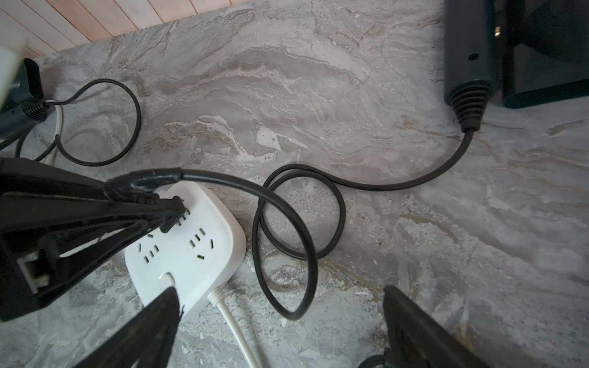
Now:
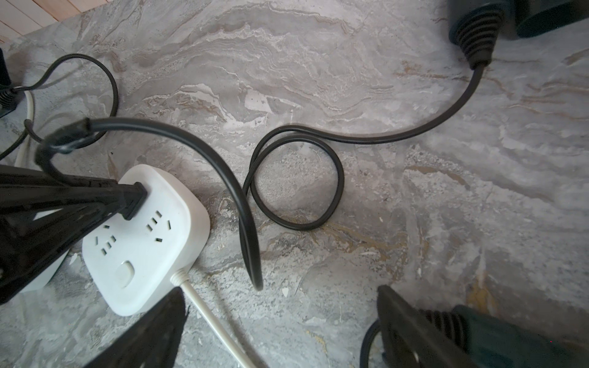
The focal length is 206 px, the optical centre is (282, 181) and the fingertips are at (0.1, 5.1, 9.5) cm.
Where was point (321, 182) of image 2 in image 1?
[322, 221]
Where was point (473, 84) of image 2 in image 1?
[463, 145]
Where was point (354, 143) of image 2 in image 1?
[354, 187]
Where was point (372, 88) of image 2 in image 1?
[373, 137]
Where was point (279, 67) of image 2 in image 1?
[290, 108]
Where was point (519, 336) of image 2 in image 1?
out of view
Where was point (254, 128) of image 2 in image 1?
[264, 163]
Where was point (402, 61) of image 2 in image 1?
[402, 115]
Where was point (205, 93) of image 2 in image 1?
[221, 125]
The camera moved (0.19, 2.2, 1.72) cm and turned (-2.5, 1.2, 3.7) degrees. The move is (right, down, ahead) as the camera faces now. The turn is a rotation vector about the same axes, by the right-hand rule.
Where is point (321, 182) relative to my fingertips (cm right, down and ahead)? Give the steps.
Match in image 1: (322, 221)
Lens distortion: small, but non-square pixels can throw off triangulation
Depth by eye ≈ 16.9 cm
Right of the camera = (x - centre x) × depth / focal length = (321 - 282) × 16.9 / 206 = 3.2 cm
Down from the camera = (y - centre y) × depth / focal length = (182 - 181) × 16.9 / 206 = 0.1 cm
From the fingertips = (right, down, depth) - fingertips = (3.2, 0.1, 16.9) - (0.1, 5.1, 9.5) = (3.1, -5.0, 7.4) cm
If I closed now, would that point be between the fingertips? no
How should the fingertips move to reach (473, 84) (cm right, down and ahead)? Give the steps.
Match in image 1: (463, 145)
Lens distortion: small, but non-square pixels can throw off triangulation
Depth by eye ≈ 14.3 cm
Right of the camera ≈ 13.3 cm
Down from the camera ≈ -6.3 cm
From the fingertips = (right, down, depth) - fingertips = (13.3, -6.3, 14.3) - (0.1, 5.1, 9.5) = (13.2, -11.4, 4.8) cm
If I closed now, would that point be between the fingertips? no
